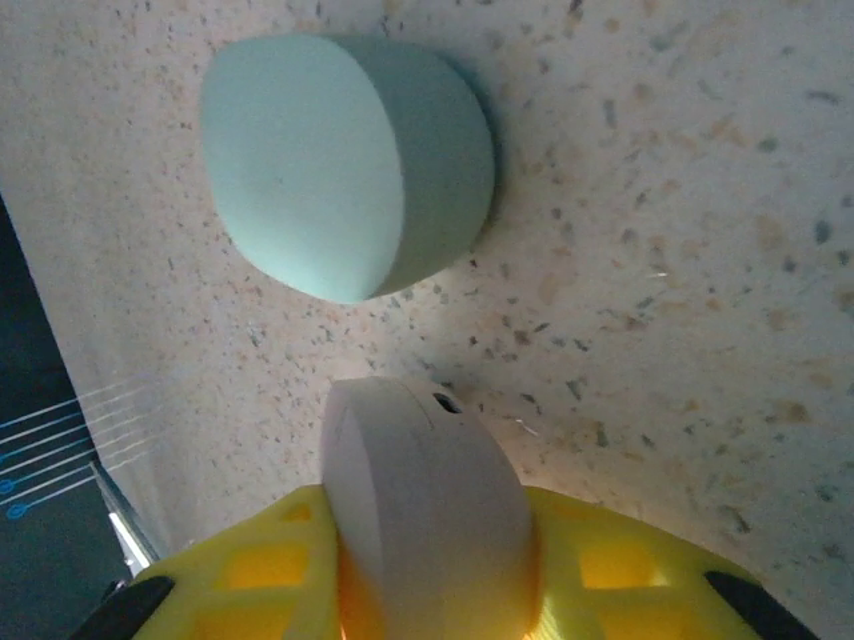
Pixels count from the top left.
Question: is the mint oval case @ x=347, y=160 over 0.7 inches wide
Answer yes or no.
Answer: yes

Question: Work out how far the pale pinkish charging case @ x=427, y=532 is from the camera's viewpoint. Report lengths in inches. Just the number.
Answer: 2.6

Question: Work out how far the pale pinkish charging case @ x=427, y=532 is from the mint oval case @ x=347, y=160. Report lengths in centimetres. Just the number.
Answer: 5.0

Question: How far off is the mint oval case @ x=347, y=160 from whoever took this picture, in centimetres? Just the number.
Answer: 7.0

